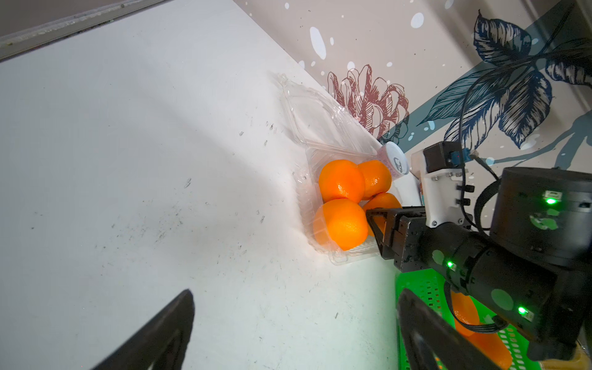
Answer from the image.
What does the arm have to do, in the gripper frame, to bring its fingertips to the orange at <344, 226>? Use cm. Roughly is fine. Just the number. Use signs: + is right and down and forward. [+6, +8, +15]
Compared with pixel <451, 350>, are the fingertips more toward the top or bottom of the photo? Top
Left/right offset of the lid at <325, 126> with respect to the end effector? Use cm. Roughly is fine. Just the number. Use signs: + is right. +7
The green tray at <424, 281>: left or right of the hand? right
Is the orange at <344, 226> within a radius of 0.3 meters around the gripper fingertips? Yes
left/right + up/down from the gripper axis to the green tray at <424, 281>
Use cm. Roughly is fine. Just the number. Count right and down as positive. [+20, +19]
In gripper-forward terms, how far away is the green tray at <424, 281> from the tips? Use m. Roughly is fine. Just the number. 0.16
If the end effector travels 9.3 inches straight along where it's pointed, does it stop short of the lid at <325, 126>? Yes
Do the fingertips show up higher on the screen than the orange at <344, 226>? No
